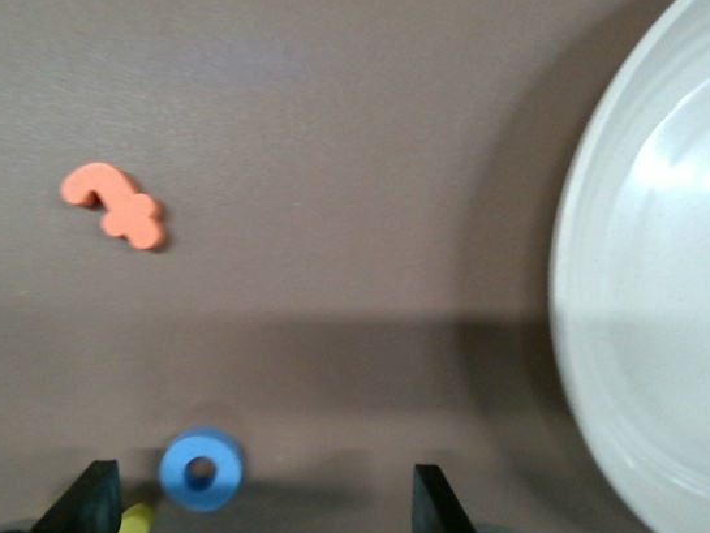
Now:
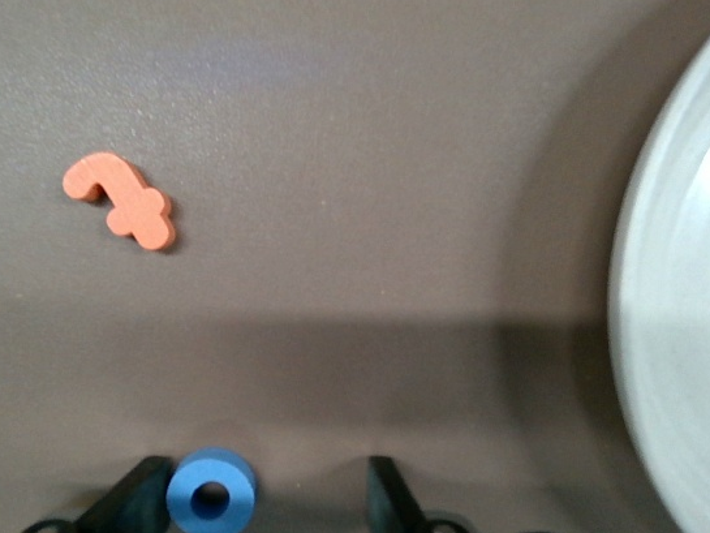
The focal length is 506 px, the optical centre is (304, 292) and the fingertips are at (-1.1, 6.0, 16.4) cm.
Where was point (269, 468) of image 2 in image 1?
[253, 444]
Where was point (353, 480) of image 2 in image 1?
[332, 456]
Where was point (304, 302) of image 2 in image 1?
[282, 295]
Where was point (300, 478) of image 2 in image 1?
[282, 453]
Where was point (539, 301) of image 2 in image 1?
[492, 295]
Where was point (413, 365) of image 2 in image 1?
[382, 356]
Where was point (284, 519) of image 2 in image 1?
[269, 489]
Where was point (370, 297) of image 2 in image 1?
[341, 288]
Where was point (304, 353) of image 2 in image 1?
[283, 342]
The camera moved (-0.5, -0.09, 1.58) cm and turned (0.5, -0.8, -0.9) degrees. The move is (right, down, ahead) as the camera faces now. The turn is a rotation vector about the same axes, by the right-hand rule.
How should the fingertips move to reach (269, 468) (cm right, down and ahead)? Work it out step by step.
In image 1: (253, 444)
Lens distortion: small
Corrected for the turn = (253, 444) rotated by (-0.5, 0.8, 0.9) degrees = (258, 448)
Shift in y = 448 − 468 = -20 px
Pixels from centre = 448 − 292 = 156 px
Depth = (focal length × move down − pixels from centre × move ahead) / shift = (506 × (-0.09) − 156 × 1.58) / (-20) = (-45.54 − 246.48) / (-20) = -292.02 / (-20) = 14.6 cm
Right of the camera = (x − centre x) × depth / focal length = (269 − 304) × 14.6 / 506 = -1.0 cm
Down from the camera = (y − centre y) × depth / focal length = (468 − 292) × 14.6 / 506 = 5.1 cm
Offset = (right, down, depth) − fingertips = (-1.0, 5.1, 14.6) − (-1.1, 6.0, 16.4) = (0.1, -0.9, -1.8) cm
Between the fingers? maybe
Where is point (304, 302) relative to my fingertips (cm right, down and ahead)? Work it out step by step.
In image 1: (282, 295)
Lens distortion: small
Corrected for the turn = (282, 295) rotated by (-0.5, 0.8, 0.9) degrees = (289, 299)
Shift in x = 289 − 304 = -15 px
Pixels from centre = 289 − 304 = -15 px
Depth = (focal length × move right − pixels from centre × move ahead) / shift = (506 × (-0.5) − (-15) × 1.58) / (-15) = (-253 − (-23.7)) / (-15) = -229.3 / (-15) = 15.3 cm
Right of the camera = (x − centre x) × depth / focal length = (304 − 304) × 15.3 / 506 = 0.0 cm
Down from the camera = (y − centre y) × depth / focal length = (302 − 292) × 15.3 / 506 = 0.3 cm
Offset = (right, down, depth) − fingertips = (0.0, 0.3, 15.3) − (-1.1, 6.0, 16.4) = (1.1, -5.7, -1.1) cm
Between the fingers? no
